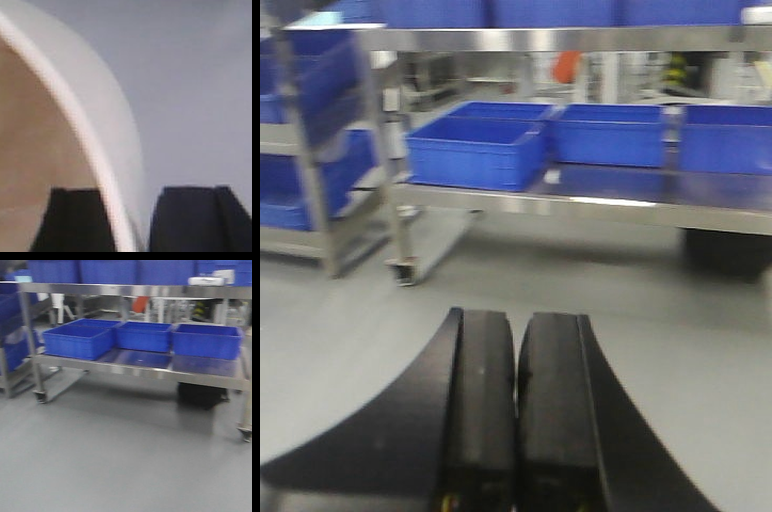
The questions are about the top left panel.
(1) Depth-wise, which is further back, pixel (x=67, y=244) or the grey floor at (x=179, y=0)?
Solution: the grey floor at (x=179, y=0)
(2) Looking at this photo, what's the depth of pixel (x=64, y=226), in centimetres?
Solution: 10.7 cm
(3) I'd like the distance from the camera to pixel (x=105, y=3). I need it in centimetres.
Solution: 145.4 cm
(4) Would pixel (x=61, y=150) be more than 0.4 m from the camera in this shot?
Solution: no
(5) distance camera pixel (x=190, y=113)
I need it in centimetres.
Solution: 128.9 cm
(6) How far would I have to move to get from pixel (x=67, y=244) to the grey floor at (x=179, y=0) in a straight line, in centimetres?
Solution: 140.3 cm
